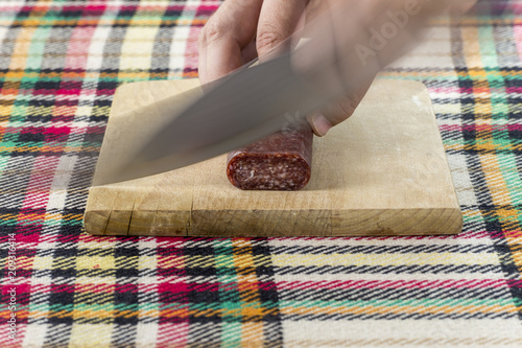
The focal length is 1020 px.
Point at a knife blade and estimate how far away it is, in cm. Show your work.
Location: (234, 123)
Opposite edges: (94, 184), (303, 79)
Span in pixels = √((303 - 94)² + (184 - 79)²) = 234 px
True span ≈ 12.7 cm
Depth = focal length · true span / span in pixels = 1020 · 12.7 / 234 = 55.4 cm
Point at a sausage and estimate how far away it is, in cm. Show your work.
Location: (274, 161)
Opposite edges: (229, 180), (311, 145)
Span in pixels = √((311 - 229)² + (180 - 145)²) = 89 px
True span ≈ 5.0 cm
Depth = focal length · true span / span in pixels = 1020 · 5.0 / 89 = 57.3 cm
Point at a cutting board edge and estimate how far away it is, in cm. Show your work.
Location: (275, 226)
Opposite edges: (84, 223), (463, 223)
Span in pixels = 463 - 84 = 379 px
True span ≈ 21.1 cm
Depth = focal length · true span / span in pixels = 1020 · 21.1 / 379 = 56.8 cm
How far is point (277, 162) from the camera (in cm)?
57.0
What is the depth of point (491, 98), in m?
0.69
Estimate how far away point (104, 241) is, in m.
0.56
